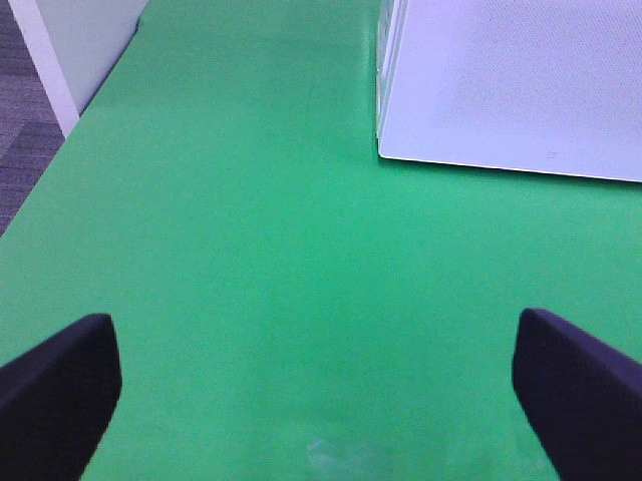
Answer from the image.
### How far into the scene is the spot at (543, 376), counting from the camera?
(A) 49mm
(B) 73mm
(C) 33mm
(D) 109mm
(D) 109mm

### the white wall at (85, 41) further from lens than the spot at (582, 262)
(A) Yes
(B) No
(A) Yes

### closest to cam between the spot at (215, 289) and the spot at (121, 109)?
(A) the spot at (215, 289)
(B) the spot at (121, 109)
(A) the spot at (215, 289)

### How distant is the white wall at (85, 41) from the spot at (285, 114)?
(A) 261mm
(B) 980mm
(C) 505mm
(A) 261mm

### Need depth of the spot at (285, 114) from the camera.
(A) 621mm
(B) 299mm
(A) 621mm

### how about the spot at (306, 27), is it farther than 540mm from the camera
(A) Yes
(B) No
(A) Yes

